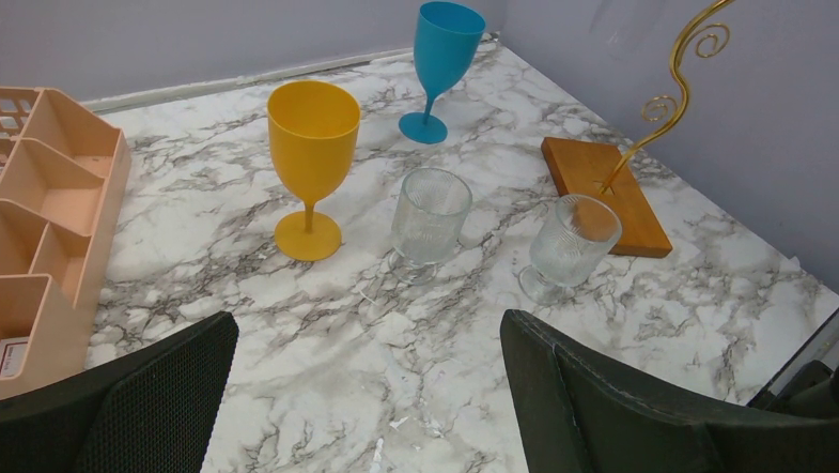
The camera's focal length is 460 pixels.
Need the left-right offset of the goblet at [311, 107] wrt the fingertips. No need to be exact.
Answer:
6 cm left
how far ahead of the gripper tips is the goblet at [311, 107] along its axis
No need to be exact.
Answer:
31 cm
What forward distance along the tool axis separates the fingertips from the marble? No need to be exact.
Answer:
7 cm
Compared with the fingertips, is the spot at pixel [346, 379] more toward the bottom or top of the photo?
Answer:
bottom
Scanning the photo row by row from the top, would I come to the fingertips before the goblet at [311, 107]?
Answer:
no
